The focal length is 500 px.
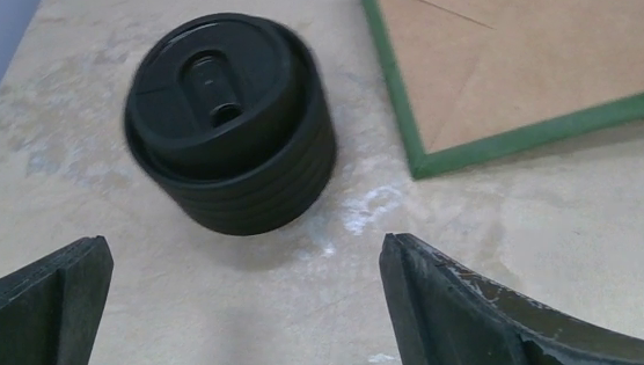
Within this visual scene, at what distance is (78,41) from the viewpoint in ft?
1.043

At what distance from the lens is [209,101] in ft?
0.645

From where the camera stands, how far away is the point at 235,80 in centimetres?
19.7

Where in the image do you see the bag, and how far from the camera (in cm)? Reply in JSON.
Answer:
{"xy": [560, 34], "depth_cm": 22.0}

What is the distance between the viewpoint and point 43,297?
100mm

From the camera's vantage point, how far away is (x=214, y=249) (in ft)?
0.765

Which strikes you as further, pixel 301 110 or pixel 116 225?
pixel 116 225

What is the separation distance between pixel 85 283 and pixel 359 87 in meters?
0.179

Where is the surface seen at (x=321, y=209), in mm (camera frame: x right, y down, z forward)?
(-1, 12, 235)

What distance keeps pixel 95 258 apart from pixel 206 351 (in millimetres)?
96

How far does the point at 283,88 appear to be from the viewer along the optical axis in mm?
188

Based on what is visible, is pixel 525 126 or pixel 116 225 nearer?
pixel 525 126

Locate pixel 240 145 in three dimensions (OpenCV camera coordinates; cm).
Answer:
(-3.1, -1.4, 18.4)

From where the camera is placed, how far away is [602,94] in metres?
0.215

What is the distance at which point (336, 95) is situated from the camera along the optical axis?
26.4 centimetres

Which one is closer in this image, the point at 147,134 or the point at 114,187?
the point at 147,134

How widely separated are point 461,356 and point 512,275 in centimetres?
12.1

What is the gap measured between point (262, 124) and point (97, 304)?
0.279 ft
